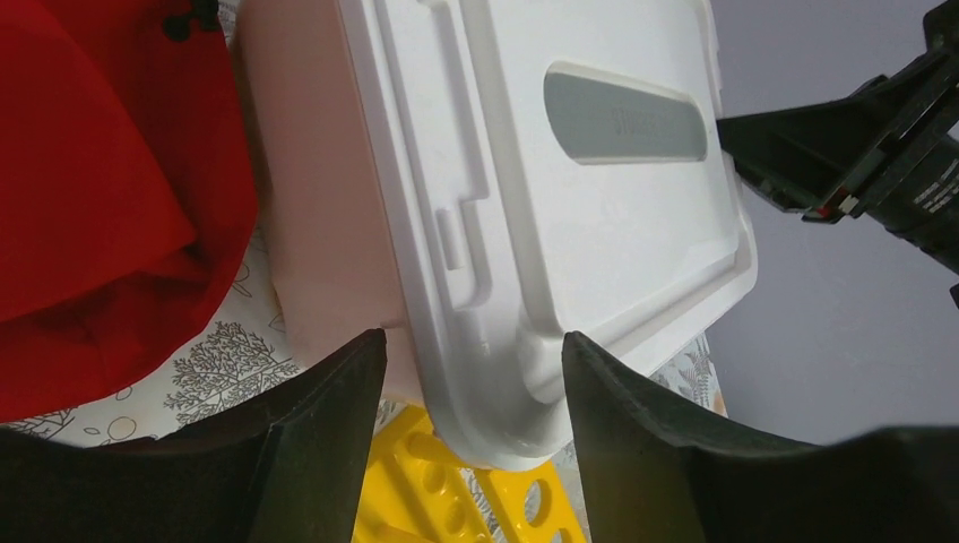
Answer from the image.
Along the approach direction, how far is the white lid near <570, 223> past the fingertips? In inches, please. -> 1.5 inches
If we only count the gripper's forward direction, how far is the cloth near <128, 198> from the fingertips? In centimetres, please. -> 4.3 centimetres
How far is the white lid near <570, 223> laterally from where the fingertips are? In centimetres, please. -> 3.2 centimetres to the right
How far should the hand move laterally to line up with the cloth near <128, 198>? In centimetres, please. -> 11.7 centimetres to the left
